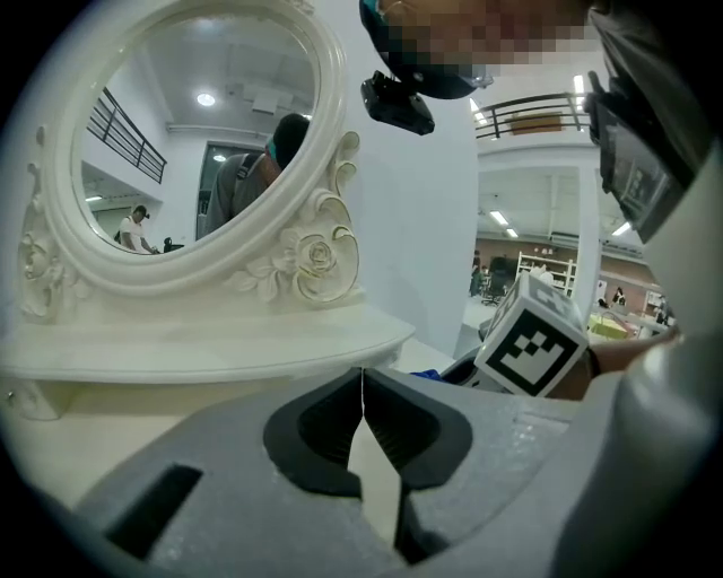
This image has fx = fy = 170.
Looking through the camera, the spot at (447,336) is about 741 mm away.
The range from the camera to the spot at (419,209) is 445 mm.
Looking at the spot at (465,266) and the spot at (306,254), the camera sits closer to the spot at (306,254).
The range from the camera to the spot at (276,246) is 241 mm.
